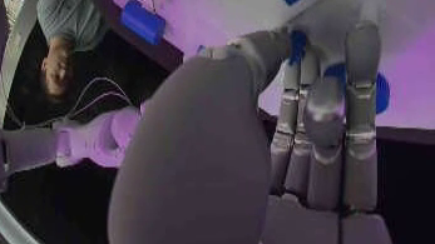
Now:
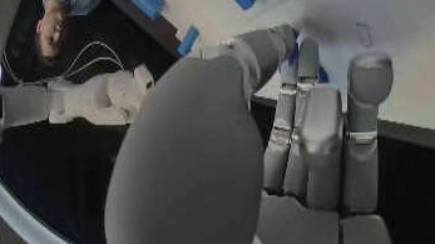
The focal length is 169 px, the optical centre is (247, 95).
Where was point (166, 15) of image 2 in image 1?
[168, 38]
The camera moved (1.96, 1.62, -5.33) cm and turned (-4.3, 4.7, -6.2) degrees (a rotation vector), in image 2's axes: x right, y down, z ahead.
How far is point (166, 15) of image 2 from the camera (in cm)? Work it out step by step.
Same point in image 1: (168, 38)
Lens distortion: too large to triangulate
Depth ~ 28.8 cm
